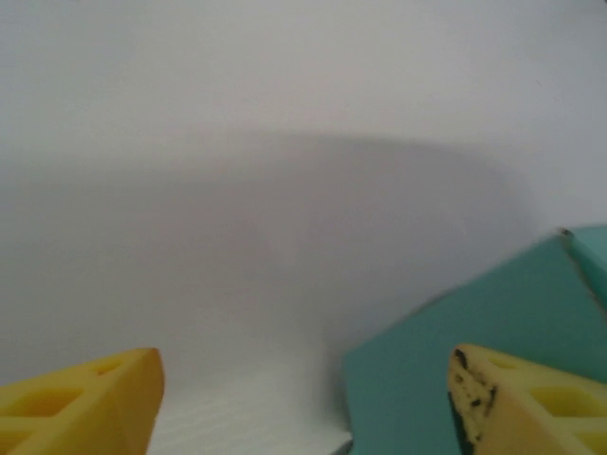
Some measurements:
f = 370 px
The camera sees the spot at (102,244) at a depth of 13.8 cm.
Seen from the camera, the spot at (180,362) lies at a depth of 14.0 cm.
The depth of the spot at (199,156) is 16.8 cm.
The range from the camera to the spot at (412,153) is 24.1 cm.
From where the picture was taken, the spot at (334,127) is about 21.4 cm away.
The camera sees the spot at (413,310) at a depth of 20.2 cm.
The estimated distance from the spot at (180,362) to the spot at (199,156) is 8.8 cm.
